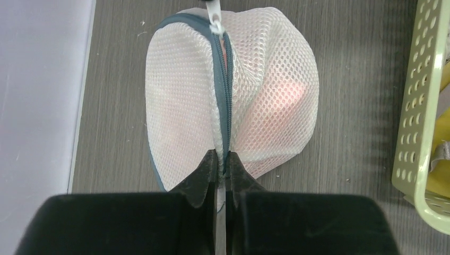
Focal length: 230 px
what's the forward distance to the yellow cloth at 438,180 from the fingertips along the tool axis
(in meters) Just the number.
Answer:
0.007
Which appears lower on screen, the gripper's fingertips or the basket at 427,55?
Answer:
the gripper's fingertips
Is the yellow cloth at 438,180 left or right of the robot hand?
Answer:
right
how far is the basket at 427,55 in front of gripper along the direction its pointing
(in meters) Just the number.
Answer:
0.064
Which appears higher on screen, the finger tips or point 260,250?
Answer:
the finger tips
